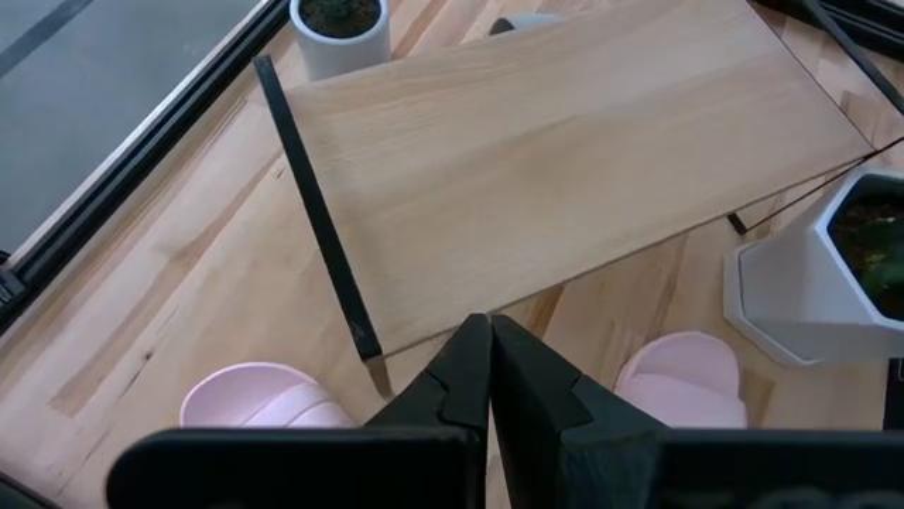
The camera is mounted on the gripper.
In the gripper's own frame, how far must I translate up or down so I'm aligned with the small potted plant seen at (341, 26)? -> 11.5 cm up
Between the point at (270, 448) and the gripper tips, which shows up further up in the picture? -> The gripper tips
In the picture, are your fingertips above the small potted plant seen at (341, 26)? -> No
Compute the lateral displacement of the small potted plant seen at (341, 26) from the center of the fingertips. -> 12.0 cm to the left
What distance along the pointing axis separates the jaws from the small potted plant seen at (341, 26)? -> 38.6 cm
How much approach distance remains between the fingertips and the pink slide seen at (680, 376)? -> 23.9 cm
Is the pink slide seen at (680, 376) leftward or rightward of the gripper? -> Right
